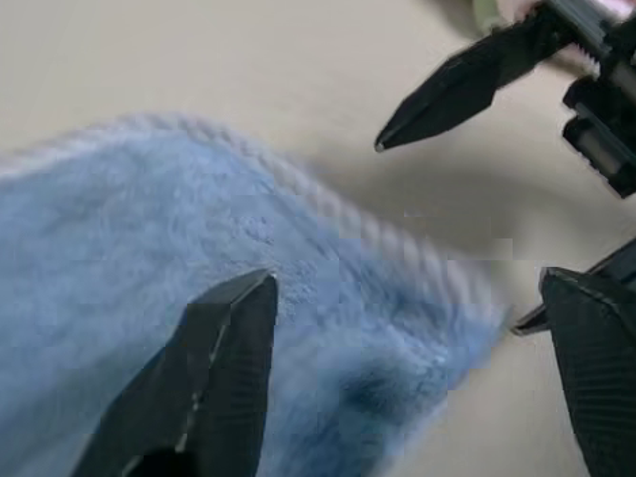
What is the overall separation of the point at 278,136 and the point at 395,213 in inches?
2.47

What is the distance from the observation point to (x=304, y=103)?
266 millimetres

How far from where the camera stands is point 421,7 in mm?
426

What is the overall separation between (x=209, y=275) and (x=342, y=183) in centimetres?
8.2

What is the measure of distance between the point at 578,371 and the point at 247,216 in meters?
0.126

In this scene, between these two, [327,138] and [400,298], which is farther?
[327,138]

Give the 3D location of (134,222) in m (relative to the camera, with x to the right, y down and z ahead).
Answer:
(-0.058, -0.005, 0.175)

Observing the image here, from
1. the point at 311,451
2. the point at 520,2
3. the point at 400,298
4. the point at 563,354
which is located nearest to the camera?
the point at 563,354

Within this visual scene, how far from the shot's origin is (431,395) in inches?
5.92

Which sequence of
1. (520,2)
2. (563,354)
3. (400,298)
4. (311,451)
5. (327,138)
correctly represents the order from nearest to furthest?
(563,354), (311,451), (400,298), (327,138), (520,2)

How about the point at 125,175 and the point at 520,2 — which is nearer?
the point at 125,175

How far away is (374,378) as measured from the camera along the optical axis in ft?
0.478

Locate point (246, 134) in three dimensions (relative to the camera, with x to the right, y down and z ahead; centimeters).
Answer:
(-3.0, -4.4, 23.0)

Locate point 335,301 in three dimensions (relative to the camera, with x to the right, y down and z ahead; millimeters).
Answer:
(6, 19, 164)

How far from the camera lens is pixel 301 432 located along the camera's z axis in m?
0.130

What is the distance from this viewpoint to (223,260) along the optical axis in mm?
170

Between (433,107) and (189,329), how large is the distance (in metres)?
0.131

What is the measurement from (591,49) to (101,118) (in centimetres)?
17.9

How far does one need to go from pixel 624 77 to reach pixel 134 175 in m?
0.163

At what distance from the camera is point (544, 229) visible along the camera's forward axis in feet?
0.799

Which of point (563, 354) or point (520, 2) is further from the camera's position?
point (520, 2)

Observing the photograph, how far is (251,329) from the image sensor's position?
0.085 metres

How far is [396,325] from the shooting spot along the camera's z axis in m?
0.164
